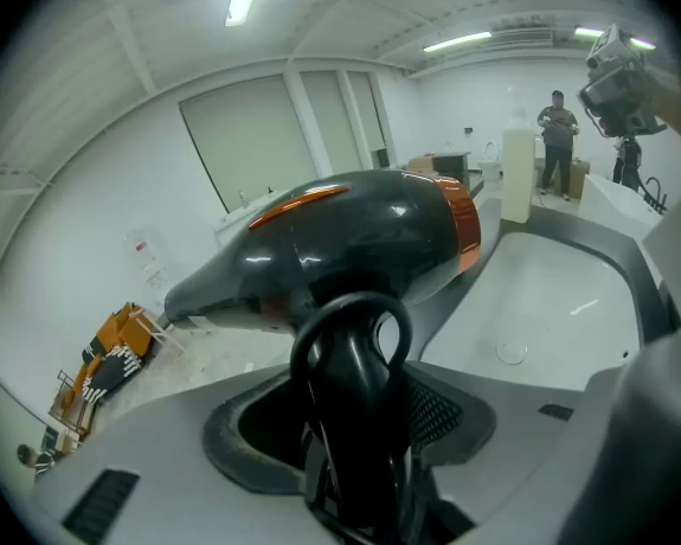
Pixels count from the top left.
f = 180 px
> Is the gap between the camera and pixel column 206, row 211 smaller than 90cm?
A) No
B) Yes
A
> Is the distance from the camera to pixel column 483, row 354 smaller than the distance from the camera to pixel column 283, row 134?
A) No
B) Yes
B
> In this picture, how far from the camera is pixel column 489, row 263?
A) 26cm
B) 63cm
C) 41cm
A
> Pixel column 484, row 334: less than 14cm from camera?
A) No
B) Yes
A
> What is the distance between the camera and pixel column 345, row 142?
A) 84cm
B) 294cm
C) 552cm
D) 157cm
B
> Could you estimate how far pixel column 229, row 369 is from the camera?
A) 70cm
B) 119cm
B
